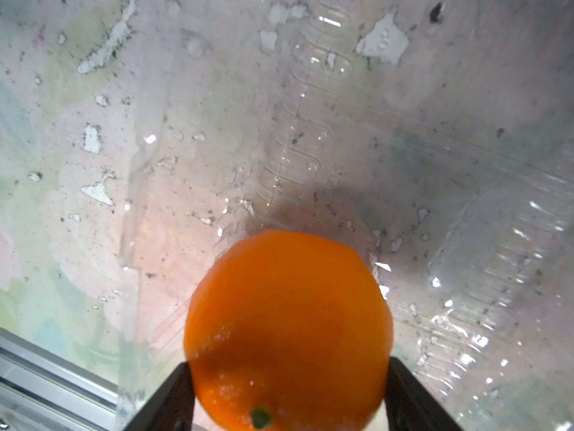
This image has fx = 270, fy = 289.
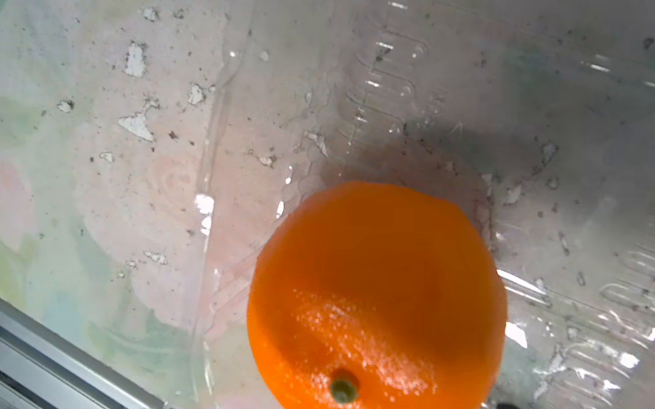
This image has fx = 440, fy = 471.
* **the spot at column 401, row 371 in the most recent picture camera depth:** 0.113m.
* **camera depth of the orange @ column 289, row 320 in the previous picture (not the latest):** 0.079m.
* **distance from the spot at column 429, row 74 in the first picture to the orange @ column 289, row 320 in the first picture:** 0.093m.
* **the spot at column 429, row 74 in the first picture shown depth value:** 0.099m.
